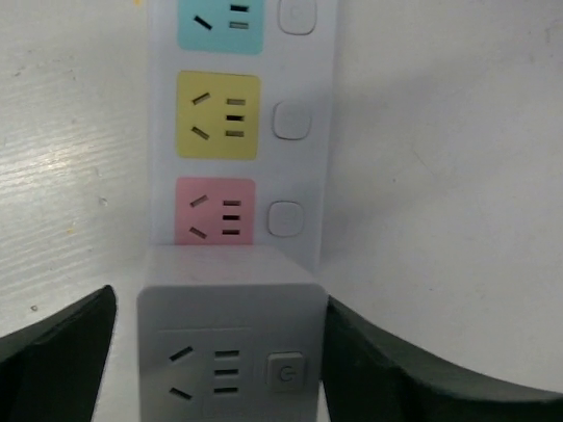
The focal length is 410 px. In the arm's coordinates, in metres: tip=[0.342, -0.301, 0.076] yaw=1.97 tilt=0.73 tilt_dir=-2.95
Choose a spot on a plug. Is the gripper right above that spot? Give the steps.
Plug: pixel (232, 316)
Where the gripper would land: (213, 300)
Error right in the picture ≈ 0.003 m
Error up in the picture ≈ 0.002 m
Picture right, in the arm's axes = (cos(yaw), sin(yaw)) = (cos(1.97), sin(1.97)) = (-0.389, 0.921)
Picture up, in the arm's axes = (-sin(yaw), cos(yaw)) = (-0.921, -0.389)
Move = error right × picture right + error up × picture up = 0.003 × (-0.389, 0.921) + 0.002 × (-0.921, -0.389) = (-0.003, 0.002) m
New position = tip + move = (0.342, -0.301) + (-0.003, 0.002) = (0.339, -0.299) m
Length of the move = √((-0.003)² + 0.002²) = 0.004 m
Lined up (within 0.02 m)? 0.004 < 0.02, so yes
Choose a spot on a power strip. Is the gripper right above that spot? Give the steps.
Power strip: pixel (241, 68)
Where the gripper would land: (213, 300)
Error right in the picture ≈ 0.015 m
Error up in the picture ≈ 0.088 m
Picture right, in the arm's axes = (cos(yaw), sin(yaw)) = (cos(1.97), sin(1.97)) = (-0.389, 0.921)
Picture up, in the arm's axes = (-sin(yaw), cos(yaw)) = (-0.921, -0.389)
Move = error right × picture right + error up × picture up = 0.015 × (-0.389, 0.921) + 0.088 × (-0.921, -0.389) = (-0.087, -0.020) m
New position = tip + move = (0.342, -0.301) + (-0.087, -0.020) = (0.255, -0.321) m
Length of the move = √((-0.087)² + (-0.020)²) = 0.089 m
Lined up (within 0.02 m)? 0.089 ≥ 0.02, so no
